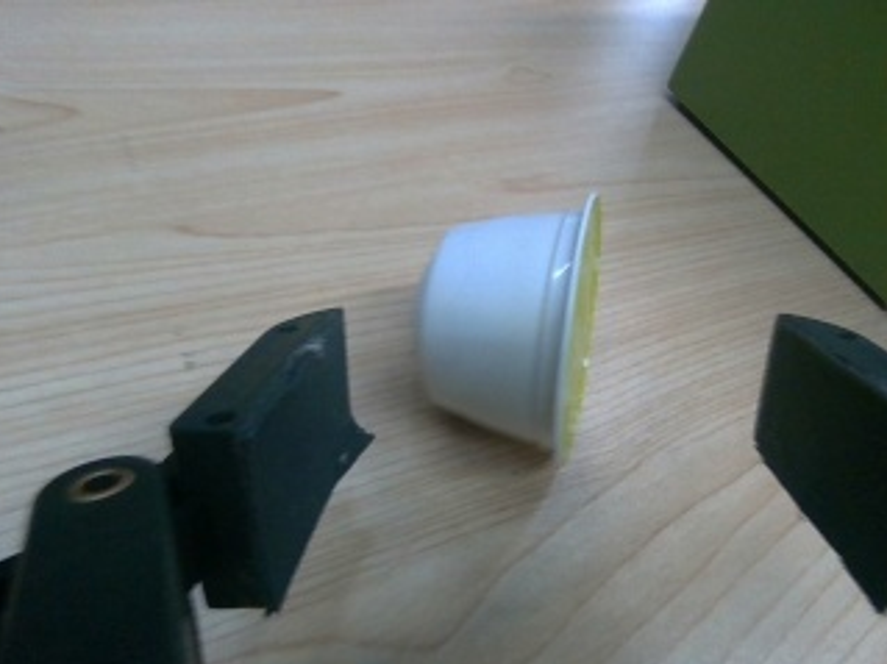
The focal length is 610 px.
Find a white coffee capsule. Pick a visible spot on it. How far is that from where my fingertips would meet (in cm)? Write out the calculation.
Where the fingertips would meet: pixel (552, 373), depth ≈ 11.4 cm
White coffee capsule: pixel (510, 334), depth ≈ 10.4 cm
Ahead = object depth − fingertip depth = 10.4 − 11.4 = -1.0 cm
Right of the fingertips ≈ -0.8 cm
Down from the fingertips ≈ -0.7 cm
Straight-line distance = √(ahead² + right² + down²) = √((-1.0)² + (-0.8)² + (-0.7)²) = 1.5 cm
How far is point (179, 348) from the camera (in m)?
0.127
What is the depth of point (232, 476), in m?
0.064
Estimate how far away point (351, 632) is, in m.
0.102
